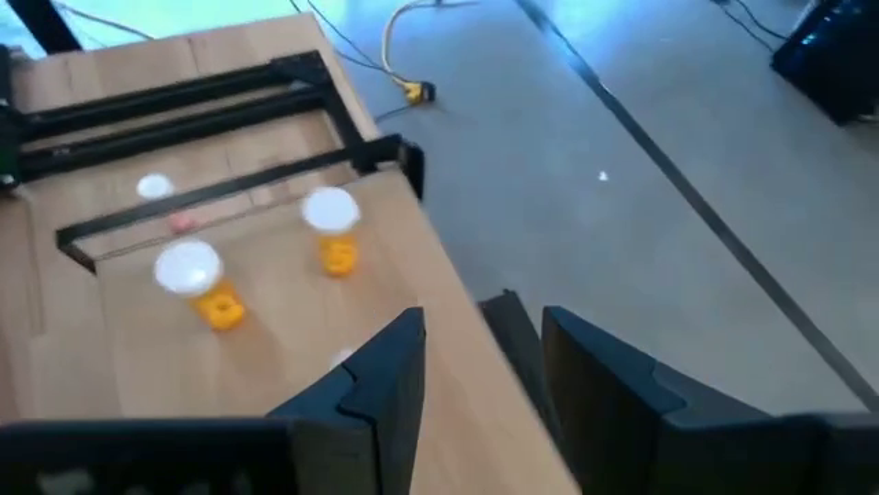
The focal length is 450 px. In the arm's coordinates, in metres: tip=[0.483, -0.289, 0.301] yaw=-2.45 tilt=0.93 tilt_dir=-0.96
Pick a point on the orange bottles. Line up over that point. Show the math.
Orange bottles: pixel (333, 234)
Spot straight below the gripper: (436, 434)
Gap right in the picture ~ -0.060 m
Gap up in the picture ~ 0.085 m
Picture right, in the arm's axes = (cos(yaw), sin(yaw)) = (cos(-2.45), sin(-2.45)) = (-0.770, -0.638)
Picture up, in the arm's axes = (-sin(yaw), cos(yaw)) = (0.638, -0.770)
Move = gap right * picture right + gap up * picture up = -0.060 * (-0.770, -0.638) + 0.085 * (0.638, -0.770) = (0.100, -0.027) m
New position = tip + move = (0.483, -0.289) + (0.100, -0.027) = (0.583, -0.316) m
Distance to move = sqrt(0.100**2 + (-0.027)**2) = 0.104 m
Lined up before moving (within 0.02 m)? 0.104 >= 0.02, so no
